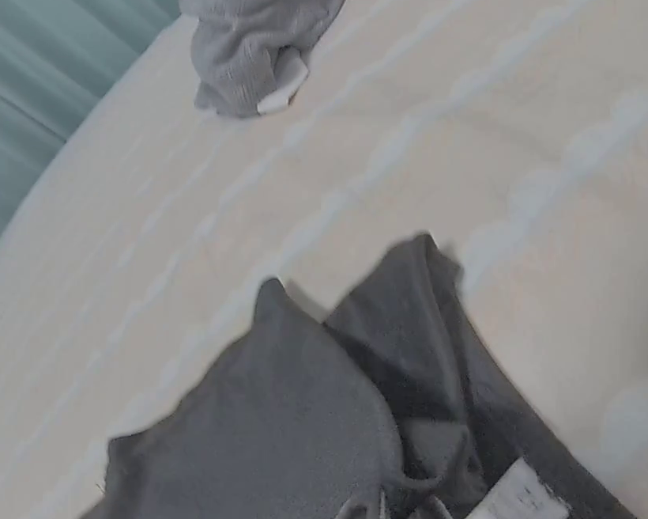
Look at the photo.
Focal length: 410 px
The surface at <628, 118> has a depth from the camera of one hundred twenty-two millimetres.
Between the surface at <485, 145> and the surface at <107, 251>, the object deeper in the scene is the surface at <107, 251>.
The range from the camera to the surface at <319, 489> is one hundred twenty-one millimetres.
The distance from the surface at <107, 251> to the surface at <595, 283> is three hundred eighty-eight millimetres.
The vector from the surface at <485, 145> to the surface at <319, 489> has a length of one hundred forty-three millimetres.
